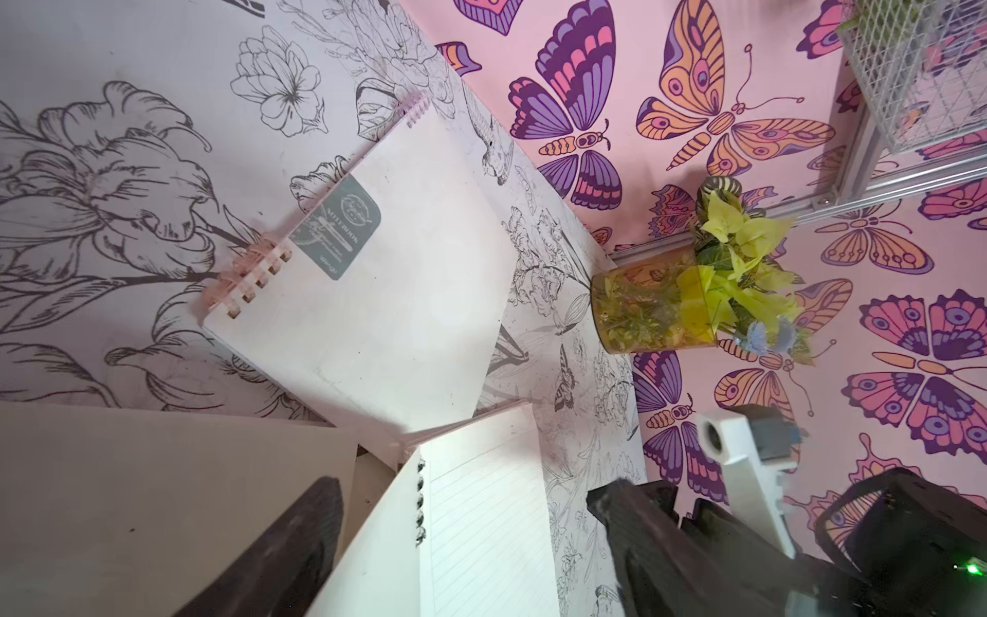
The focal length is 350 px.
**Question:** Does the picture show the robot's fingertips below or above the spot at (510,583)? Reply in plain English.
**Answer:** The robot's fingertips appear above the spot at (510,583) in the picture.

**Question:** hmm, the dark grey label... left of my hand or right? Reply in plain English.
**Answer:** For alignment with the dark grey label, the direction of travel is left.

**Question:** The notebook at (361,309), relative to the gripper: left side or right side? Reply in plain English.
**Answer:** From the hand's current position, the notebook at (361,309) is to the left.

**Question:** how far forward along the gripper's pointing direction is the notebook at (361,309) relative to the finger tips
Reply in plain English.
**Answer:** The forward offset of the notebook at (361,309) from the gripper's fingertips along the gripper's axis is 0.124 meters.

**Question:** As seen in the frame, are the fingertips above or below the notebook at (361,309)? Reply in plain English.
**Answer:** In the frame, the fingertips are below the notebook at (361,309).

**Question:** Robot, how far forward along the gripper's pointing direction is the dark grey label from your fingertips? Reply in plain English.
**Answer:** Looking down the gripper's axis, the fingertips are behind the dark grey label by 0.140 meters.

